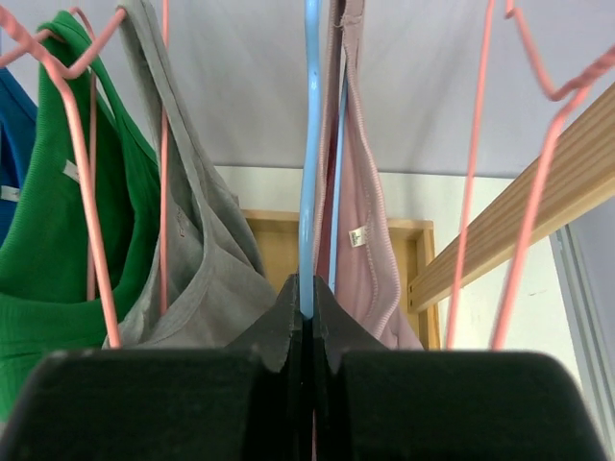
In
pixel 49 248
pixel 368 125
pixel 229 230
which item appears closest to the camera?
pixel 49 248

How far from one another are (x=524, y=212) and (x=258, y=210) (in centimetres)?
41.7

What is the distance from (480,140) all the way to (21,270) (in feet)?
2.019

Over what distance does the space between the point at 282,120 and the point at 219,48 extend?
149 mm

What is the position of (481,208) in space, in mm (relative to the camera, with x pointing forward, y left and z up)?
(668, -304, 46)

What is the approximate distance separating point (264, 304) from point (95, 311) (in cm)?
24.5

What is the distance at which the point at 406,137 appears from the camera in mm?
606

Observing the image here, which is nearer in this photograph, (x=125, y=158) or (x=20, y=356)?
(x=20, y=356)

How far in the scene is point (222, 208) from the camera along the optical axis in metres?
0.404

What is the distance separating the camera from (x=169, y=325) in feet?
0.726

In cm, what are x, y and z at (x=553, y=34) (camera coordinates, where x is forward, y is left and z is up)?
(42.4, -27.7, 22.9)

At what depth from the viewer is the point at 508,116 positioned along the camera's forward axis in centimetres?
54.8

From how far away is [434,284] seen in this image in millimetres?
459

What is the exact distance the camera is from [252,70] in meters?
0.491

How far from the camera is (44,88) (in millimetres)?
237

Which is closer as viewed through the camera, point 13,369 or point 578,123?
point 13,369

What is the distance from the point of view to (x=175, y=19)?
425 millimetres
